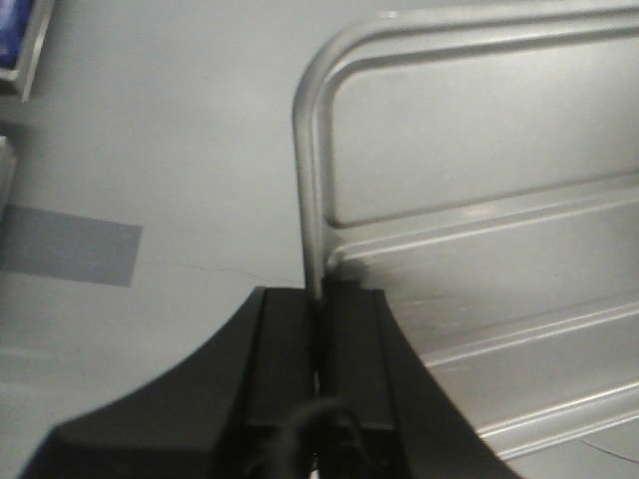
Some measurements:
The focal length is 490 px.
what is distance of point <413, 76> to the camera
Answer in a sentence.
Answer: The estimated depth of point <413, 76> from the camera is 0.116 m.
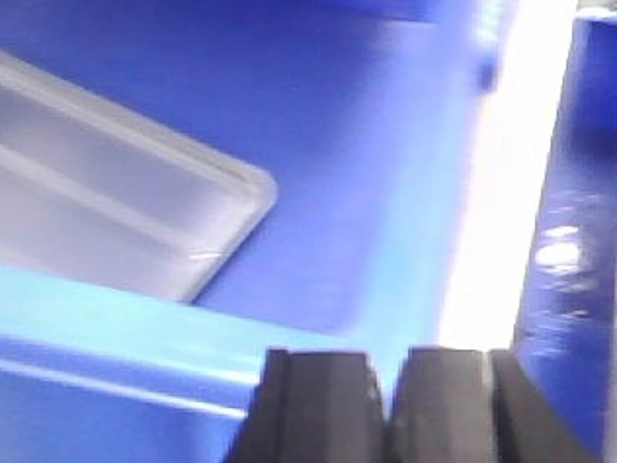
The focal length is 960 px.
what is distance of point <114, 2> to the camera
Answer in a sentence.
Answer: The estimated depth of point <114, 2> from the camera is 0.547 m.
